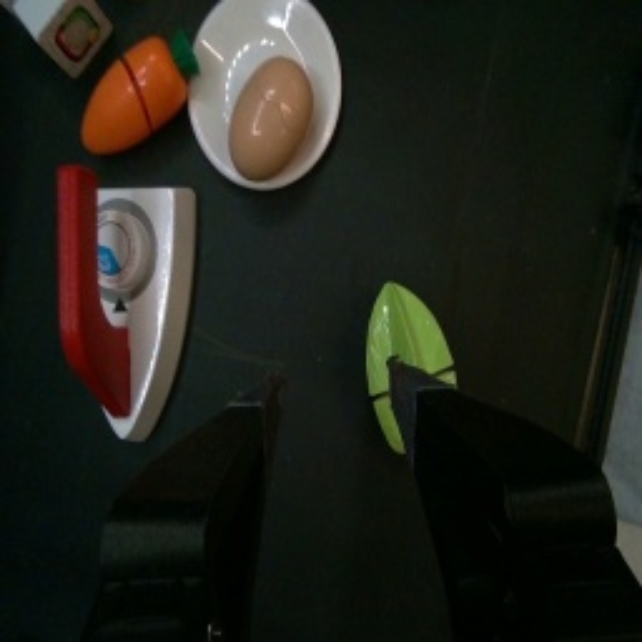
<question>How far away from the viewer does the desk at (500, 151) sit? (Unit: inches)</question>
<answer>10.9 inches.</answer>
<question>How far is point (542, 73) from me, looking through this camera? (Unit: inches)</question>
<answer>10.9 inches.</answer>
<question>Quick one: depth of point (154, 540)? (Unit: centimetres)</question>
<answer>7.1 centimetres.</answer>
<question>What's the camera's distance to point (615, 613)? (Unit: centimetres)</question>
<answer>6.3 centimetres.</answer>
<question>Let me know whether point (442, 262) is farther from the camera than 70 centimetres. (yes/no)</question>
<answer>No.</answer>
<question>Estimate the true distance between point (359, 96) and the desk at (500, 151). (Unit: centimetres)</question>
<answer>10.4 centimetres.</answer>
